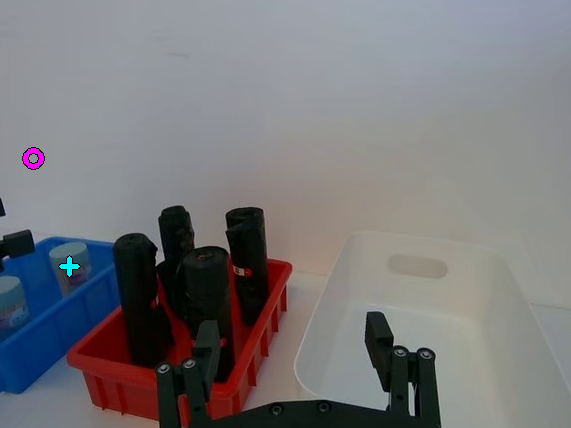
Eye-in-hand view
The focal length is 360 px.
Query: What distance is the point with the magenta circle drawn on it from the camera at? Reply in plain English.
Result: 69.8 centimetres from the camera.
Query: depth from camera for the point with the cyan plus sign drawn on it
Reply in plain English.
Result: Estimated at 51.1 centimetres.
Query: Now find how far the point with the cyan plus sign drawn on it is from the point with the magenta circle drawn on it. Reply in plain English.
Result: roughly 32.2 centimetres
